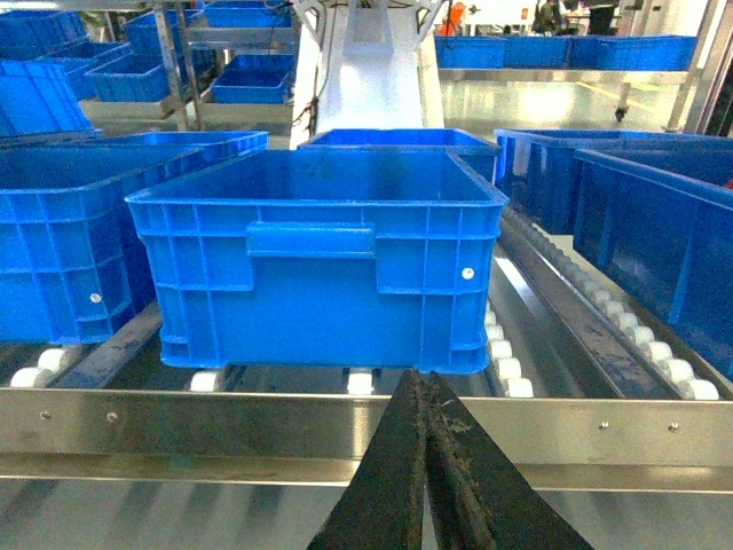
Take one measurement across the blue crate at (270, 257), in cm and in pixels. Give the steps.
True size: about 29.2 cm
Edges: (149, 255), (489, 263)
Apparent size = sqrt((489 - 149)^2 + (263 - 255)^2) = 340 px
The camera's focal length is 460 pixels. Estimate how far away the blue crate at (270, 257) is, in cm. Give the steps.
Depth = focal length * true size / apparent size = 460 * 29.2 / 340 = 39.5 cm
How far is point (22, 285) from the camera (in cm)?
45.3
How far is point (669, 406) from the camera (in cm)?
36.3
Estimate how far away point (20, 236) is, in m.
0.43
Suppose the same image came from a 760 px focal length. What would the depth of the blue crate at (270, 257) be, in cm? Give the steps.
Depth = focal length * true size / apparent size = 760 * 29.2 / 340 = 65.3 cm
